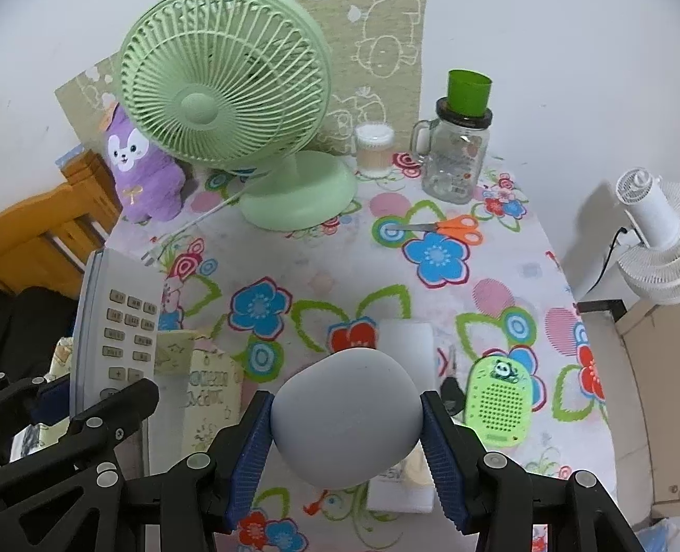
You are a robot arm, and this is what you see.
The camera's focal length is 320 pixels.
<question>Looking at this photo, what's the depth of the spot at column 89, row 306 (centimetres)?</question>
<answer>10.9 cm</answer>
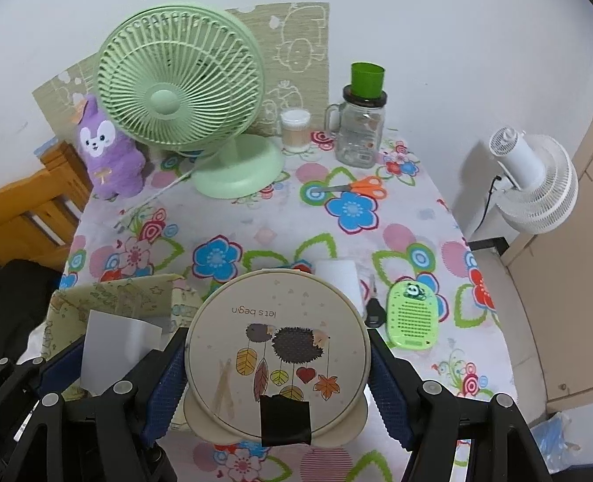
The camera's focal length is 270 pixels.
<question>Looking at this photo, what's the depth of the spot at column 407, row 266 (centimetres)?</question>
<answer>35.9 cm</answer>
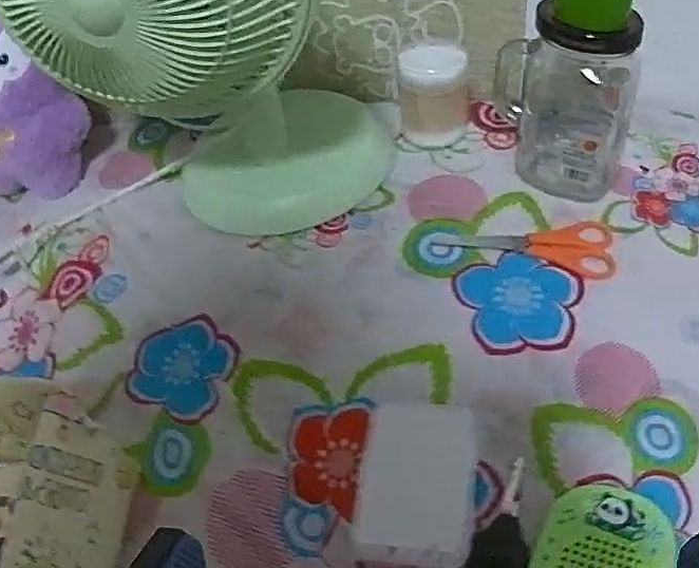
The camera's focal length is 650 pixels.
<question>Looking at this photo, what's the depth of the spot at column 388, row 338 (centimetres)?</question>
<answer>40.2 cm</answer>
